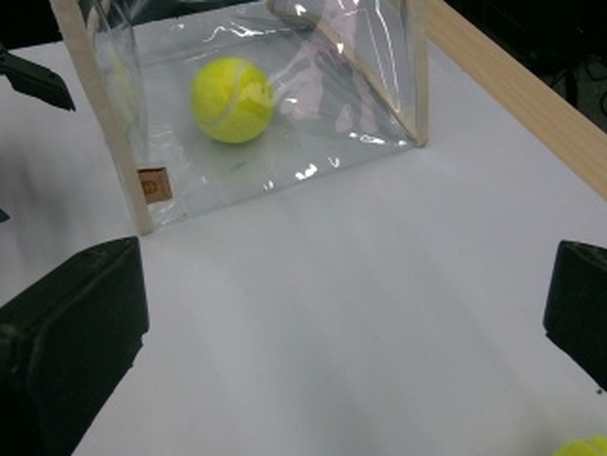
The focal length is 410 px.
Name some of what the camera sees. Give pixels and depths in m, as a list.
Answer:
- bag [289,171]: 0.342 m

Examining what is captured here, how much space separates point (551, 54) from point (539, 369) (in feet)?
5.07

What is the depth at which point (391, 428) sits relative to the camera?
23.8 centimetres

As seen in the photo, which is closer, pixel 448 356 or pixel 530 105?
pixel 448 356

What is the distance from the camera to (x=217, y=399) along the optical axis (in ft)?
0.80

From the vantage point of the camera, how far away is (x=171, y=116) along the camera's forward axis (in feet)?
1.22

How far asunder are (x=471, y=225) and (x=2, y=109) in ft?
1.35

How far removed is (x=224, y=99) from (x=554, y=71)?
1.62 m

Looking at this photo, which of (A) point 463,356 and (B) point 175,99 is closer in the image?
(A) point 463,356

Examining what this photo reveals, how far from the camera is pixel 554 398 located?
0.822 ft

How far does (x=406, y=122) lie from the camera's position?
0.37 m

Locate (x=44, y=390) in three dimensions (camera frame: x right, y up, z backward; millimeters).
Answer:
(-36, -22, -57)

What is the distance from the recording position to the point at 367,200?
329mm

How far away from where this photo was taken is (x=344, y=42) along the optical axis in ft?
1.46

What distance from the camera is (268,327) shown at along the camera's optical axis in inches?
10.57

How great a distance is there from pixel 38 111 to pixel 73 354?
38.4 cm

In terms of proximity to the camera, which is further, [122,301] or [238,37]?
[238,37]

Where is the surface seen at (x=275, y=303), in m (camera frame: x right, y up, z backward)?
(-0.018, -0.050, -0.278)
